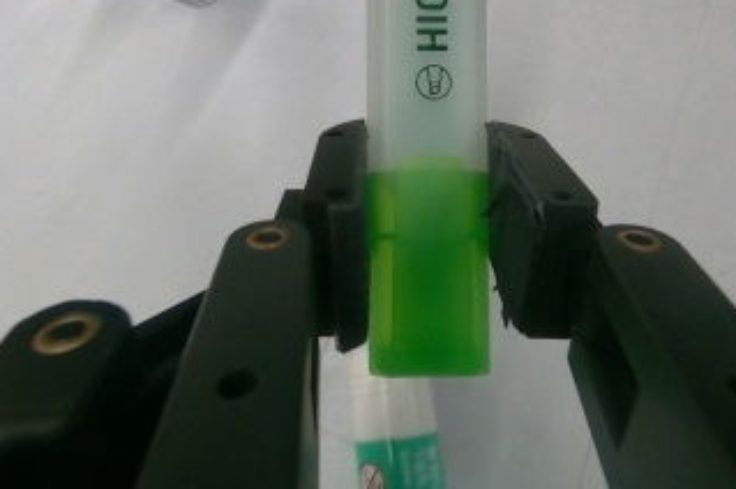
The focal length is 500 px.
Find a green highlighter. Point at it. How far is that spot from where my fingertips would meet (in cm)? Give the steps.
Where the fingertips would meet: at (414, 190), depth ≈ 10.8 cm
Green highlighter: at (427, 61), depth ≈ 8.8 cm
Forward = object depth − fingertip depth = 8.8 − 10.8 = -2.0 cm
Right of the fingertips ≈ 0.2 cm
Down from the fingertips ≈ -2.2 cm
Distance = √(forward² + right² + down²) = √((-2.0)² + 0.2² + (-2.2)²) = 3.0 cm
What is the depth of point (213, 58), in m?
0.219
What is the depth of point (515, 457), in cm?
16.0
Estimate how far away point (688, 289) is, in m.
0.068
